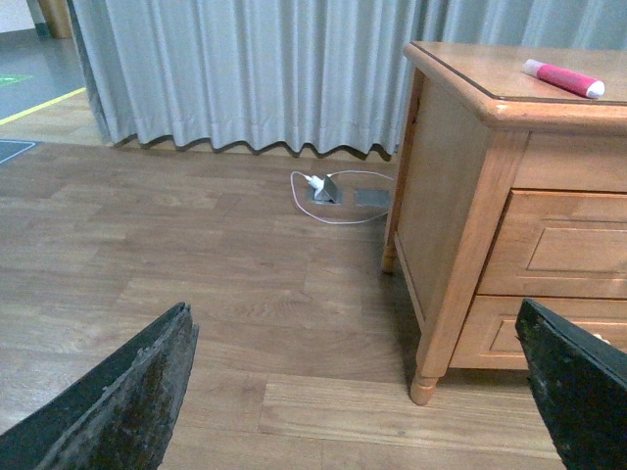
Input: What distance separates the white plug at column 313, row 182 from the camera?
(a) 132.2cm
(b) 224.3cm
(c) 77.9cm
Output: a
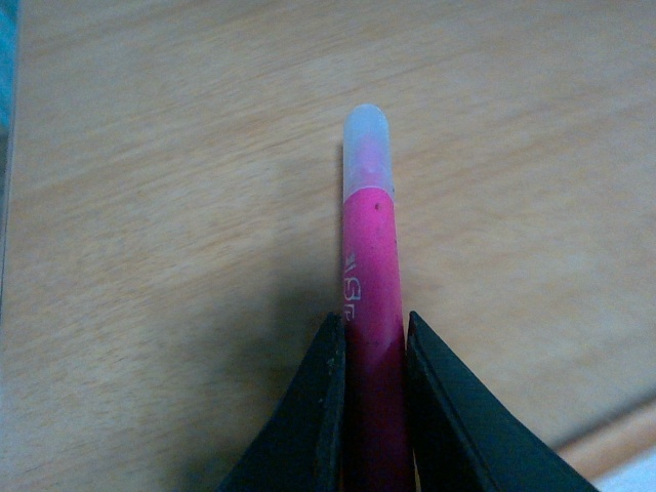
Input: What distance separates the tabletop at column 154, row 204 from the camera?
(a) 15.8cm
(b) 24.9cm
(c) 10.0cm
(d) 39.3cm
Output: a
